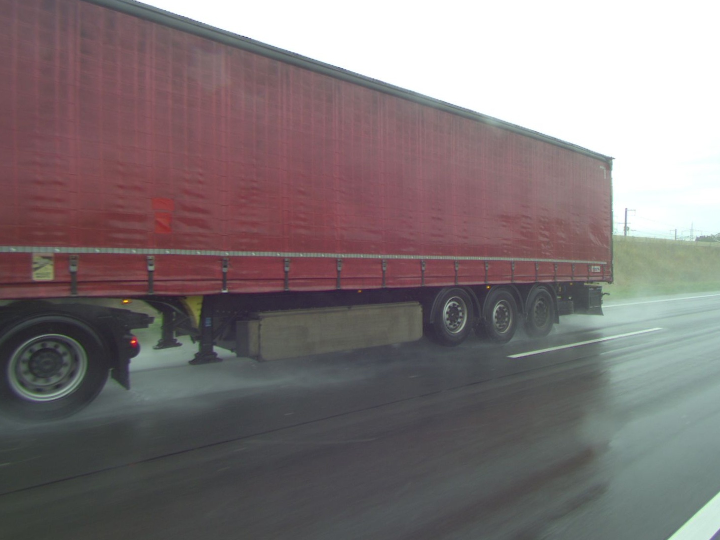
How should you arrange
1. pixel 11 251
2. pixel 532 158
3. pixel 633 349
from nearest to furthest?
pixel 11 251 < pixel 633 349 < pixel 532 158

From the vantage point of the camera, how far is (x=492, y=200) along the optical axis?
861 centimetres

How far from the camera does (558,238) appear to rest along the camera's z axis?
982 centimetres

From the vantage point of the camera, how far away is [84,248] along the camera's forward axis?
480 centimetres

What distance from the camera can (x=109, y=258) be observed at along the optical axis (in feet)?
16.3

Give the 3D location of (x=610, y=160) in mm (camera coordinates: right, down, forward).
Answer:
(5882, -2471, 11196)

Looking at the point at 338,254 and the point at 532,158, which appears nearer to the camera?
the point at 338,254

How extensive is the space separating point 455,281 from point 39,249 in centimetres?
565

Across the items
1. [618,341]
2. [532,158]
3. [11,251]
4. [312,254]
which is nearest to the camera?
[11,251]

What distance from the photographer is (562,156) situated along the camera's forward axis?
9.99m

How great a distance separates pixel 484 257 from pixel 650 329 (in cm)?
496

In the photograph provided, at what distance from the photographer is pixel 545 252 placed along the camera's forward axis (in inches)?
376

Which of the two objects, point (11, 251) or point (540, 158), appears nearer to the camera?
point (11, 251)

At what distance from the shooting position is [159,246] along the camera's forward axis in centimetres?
521

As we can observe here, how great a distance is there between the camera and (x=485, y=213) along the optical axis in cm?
847

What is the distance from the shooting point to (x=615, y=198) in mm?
11456

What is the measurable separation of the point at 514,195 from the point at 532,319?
242 centimetres

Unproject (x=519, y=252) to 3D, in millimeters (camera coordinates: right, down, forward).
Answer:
(2985, -304, 9047)

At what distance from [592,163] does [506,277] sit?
405 cm

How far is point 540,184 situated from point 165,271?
284 inches

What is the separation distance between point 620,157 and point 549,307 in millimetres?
4372

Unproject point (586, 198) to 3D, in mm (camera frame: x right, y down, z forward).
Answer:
(5023, -1513, 10617)

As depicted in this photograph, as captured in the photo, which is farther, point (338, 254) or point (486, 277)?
point (486, 277)
